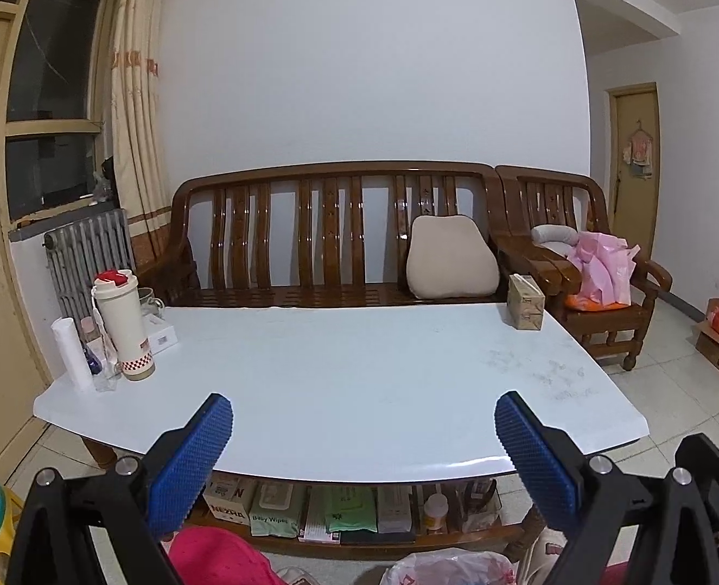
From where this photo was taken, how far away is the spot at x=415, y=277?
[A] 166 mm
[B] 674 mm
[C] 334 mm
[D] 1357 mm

D

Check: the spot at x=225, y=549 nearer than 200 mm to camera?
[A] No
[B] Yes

A

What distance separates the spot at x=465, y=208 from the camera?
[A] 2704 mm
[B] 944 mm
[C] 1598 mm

C

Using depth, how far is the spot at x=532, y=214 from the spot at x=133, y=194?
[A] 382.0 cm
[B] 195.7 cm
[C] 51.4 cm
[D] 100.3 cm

B

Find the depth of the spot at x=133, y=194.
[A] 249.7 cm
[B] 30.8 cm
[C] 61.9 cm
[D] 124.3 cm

D

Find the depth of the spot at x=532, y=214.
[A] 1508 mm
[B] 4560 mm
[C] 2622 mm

A

